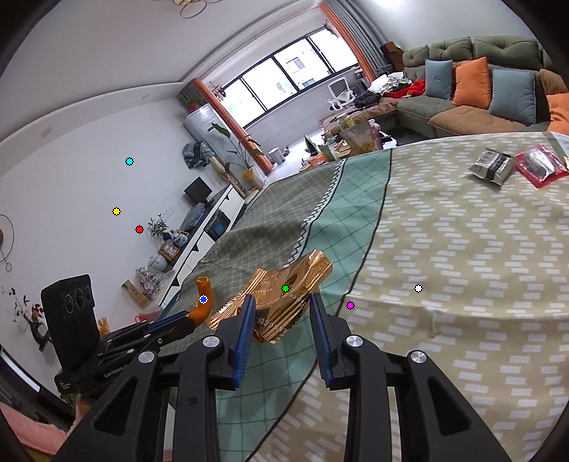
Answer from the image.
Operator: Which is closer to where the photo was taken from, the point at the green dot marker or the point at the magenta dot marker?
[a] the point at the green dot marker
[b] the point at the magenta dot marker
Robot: a
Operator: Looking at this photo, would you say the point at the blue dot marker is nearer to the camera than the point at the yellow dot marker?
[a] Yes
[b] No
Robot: a
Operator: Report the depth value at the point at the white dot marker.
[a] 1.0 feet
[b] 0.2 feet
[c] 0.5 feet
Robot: c
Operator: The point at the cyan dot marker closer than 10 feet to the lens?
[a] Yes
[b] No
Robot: a
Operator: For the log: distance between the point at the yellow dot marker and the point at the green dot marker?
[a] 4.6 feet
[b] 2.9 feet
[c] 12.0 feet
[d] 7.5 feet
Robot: d
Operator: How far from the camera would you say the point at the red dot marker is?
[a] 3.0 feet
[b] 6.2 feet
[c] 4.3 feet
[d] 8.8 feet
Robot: b
